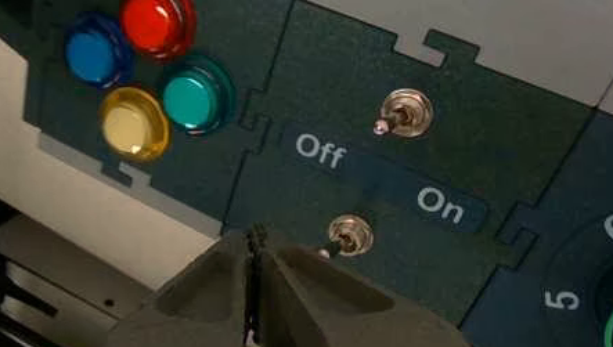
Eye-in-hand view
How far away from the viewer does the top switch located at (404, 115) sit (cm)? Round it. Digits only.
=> 21
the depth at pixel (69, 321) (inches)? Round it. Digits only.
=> 19
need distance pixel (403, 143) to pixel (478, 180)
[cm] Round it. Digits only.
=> 3
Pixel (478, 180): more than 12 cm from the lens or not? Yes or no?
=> Yes.
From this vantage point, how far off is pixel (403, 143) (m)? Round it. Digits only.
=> 0.21
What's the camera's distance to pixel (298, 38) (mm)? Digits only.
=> 211
